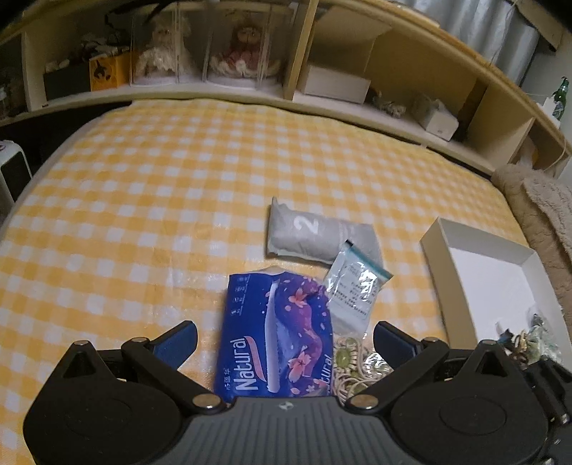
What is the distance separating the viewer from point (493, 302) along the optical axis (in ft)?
1.051

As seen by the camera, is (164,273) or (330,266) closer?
(164,273)

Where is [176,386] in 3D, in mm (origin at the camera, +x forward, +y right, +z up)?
(66, -31, -36)

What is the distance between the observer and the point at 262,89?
49.7 cm

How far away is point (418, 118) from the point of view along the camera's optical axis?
63.1cm

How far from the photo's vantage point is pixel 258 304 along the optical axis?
19.7cm

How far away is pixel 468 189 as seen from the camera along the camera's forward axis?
501mm

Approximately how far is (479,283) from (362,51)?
605 mm

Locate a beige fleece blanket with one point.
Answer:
(536,200)

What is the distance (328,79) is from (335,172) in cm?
30.7

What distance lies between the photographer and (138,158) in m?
0.315

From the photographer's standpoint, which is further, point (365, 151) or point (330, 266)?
point (365, 151)

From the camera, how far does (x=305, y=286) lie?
0.720 feet

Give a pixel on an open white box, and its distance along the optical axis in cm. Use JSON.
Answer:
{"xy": [490, 283], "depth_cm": 34.3}

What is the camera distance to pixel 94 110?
1.418 ft

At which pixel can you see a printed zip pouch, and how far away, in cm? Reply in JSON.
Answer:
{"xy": [354, 290], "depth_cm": 27.0}

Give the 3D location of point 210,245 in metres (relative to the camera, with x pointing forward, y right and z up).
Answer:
(0.268, -0.078, 0.016)

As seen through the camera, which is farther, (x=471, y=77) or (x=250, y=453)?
(x=471, y=77)

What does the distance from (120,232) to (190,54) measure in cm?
49.8

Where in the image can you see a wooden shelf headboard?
(304, 54)

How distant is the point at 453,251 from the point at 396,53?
61.6 centimetres
